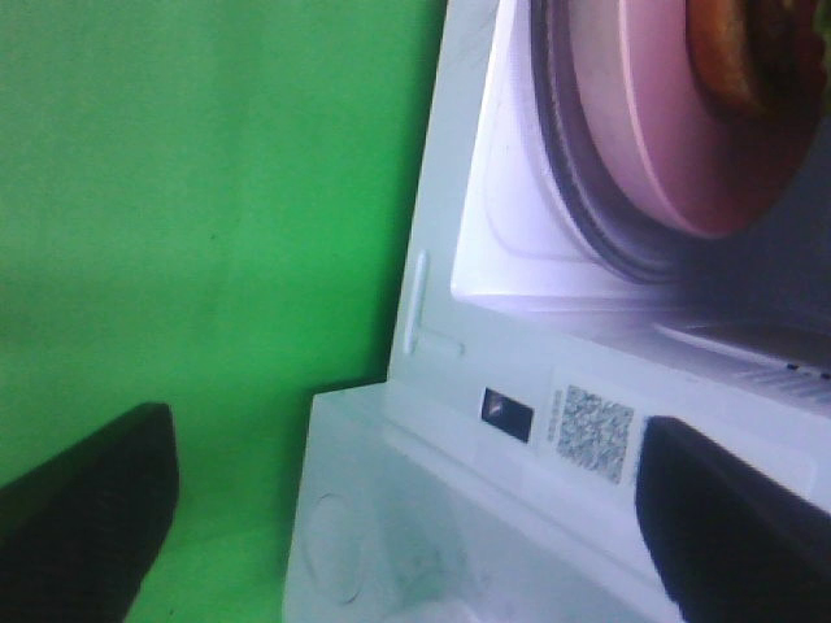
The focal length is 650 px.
The camera depth at the small code sticker is 0.19 m.
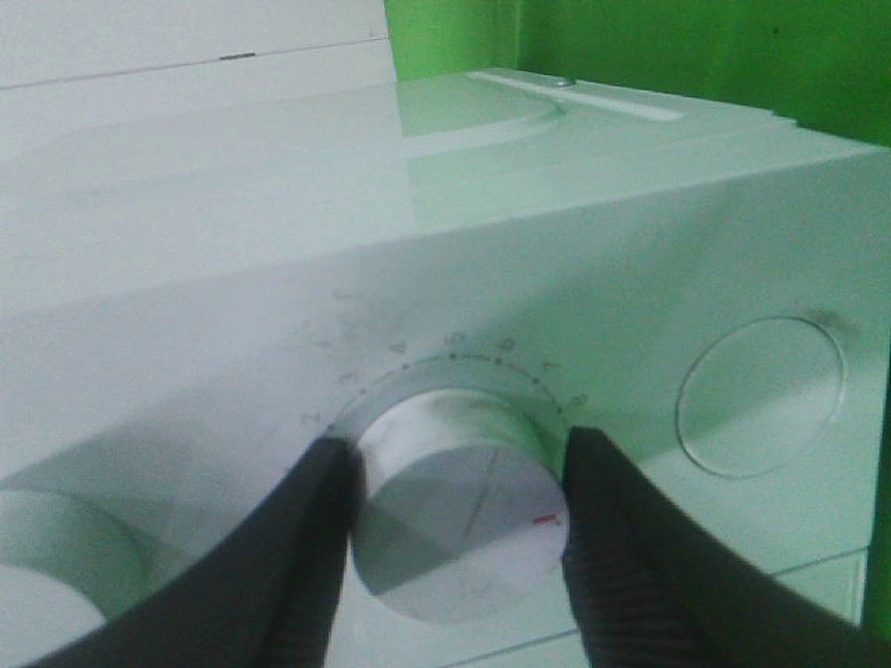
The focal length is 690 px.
The camera depth at the flat round disc is 0.13 m.
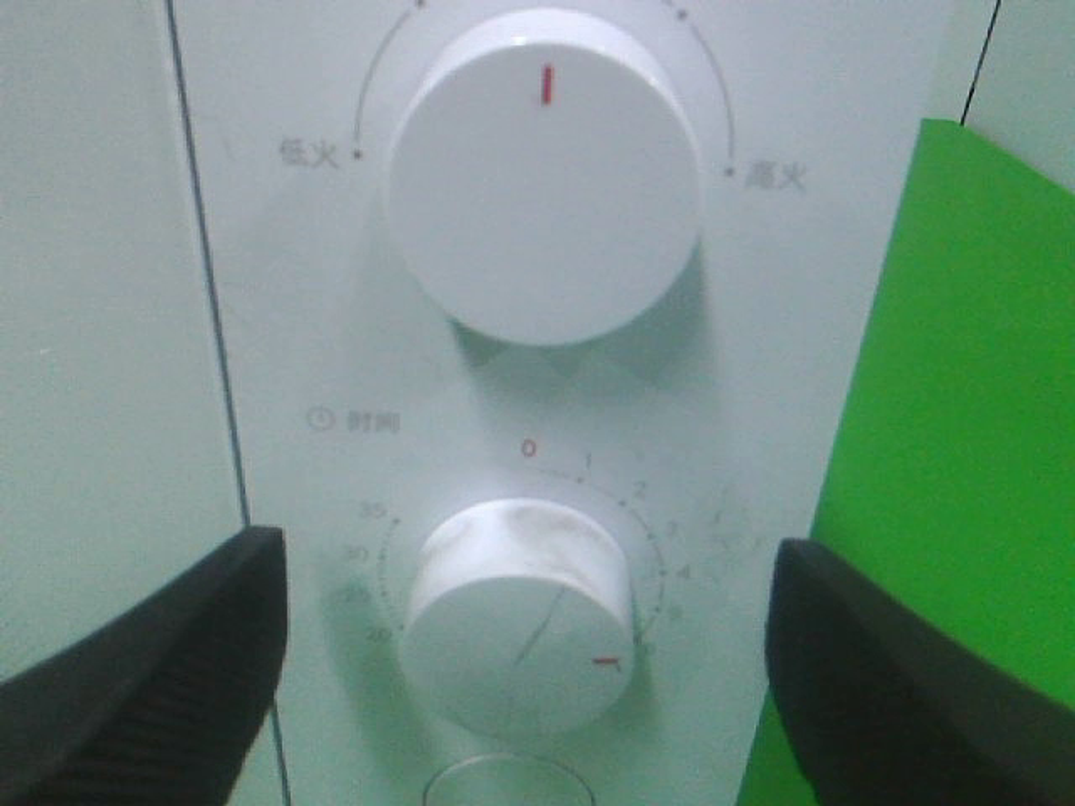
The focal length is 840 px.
The camera depth at the power knob is 0.09 m.
